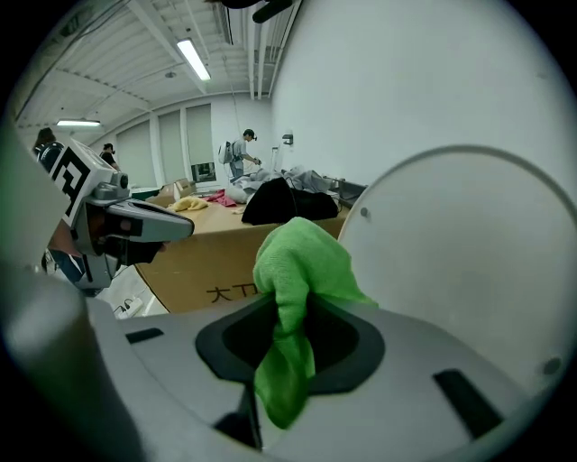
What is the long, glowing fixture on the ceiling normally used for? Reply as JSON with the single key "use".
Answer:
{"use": "lighting the room"}
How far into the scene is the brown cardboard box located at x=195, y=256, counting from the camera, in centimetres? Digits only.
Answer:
30.0
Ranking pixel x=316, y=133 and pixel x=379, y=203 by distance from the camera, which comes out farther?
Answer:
pixel x=316, y=133
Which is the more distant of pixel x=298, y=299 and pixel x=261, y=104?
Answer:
pixel x=261, y=104
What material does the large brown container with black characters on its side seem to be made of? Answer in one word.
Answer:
Cardboard
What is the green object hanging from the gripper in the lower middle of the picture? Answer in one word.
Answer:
Cloth
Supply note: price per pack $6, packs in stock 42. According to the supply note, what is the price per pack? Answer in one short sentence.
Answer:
The price per pack is $6.
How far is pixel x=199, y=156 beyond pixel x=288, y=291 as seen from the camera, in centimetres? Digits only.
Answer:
275.0
